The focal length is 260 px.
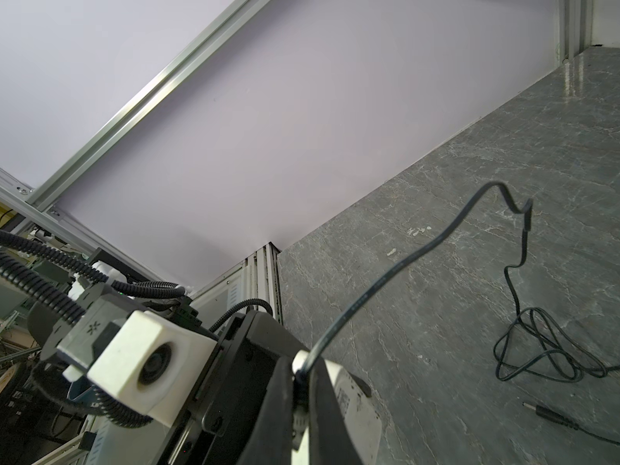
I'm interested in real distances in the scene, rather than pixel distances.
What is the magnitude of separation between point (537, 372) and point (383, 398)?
0.513 ft

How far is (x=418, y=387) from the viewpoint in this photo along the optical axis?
12.33 inches

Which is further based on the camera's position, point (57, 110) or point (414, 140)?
point (414, 140)

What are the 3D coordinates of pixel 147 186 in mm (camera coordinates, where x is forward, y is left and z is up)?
(529, 341, 91)

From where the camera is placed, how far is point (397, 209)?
1.635 ft

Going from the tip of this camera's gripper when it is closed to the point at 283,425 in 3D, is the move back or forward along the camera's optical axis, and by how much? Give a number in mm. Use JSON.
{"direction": "back", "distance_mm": 31}

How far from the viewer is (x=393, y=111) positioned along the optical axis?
1.764ft

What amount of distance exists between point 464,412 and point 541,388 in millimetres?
73

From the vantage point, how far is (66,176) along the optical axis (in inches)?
18.38

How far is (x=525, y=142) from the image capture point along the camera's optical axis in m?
0.435

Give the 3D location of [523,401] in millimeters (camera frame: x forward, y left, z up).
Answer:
(262, -202, -150)

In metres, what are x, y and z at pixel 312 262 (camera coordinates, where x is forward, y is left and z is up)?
(0.542, -0.004, -0.056)

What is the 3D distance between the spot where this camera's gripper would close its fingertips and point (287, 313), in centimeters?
41.0

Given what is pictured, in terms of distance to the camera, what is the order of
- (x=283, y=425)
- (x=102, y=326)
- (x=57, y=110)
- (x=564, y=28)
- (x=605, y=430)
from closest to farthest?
(x=283, y=425) → (x=102, y=326) → (x=605, y=430) → (x=57, y=110) → (x=564, y=28)

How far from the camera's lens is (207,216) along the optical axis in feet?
1.954

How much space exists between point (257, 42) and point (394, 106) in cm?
28.7

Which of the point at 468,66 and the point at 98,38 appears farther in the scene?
the point at 468,66

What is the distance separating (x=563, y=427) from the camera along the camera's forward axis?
0.240 metres

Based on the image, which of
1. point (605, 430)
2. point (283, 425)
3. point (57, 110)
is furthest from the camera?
point (57, 110)

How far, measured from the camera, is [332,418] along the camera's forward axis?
6.7 centimetres

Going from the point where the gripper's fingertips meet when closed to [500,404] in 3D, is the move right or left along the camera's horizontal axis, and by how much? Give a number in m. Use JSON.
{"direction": "right", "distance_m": 0.190}

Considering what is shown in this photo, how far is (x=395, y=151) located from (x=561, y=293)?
1.256 ft

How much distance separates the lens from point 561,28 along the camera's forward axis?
1.638 feet

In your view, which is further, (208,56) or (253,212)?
(253,212)

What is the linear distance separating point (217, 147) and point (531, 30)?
0.633 m

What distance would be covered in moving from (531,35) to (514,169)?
295 mm

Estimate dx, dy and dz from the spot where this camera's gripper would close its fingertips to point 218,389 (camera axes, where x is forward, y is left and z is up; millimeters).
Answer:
(68, 52, -44)
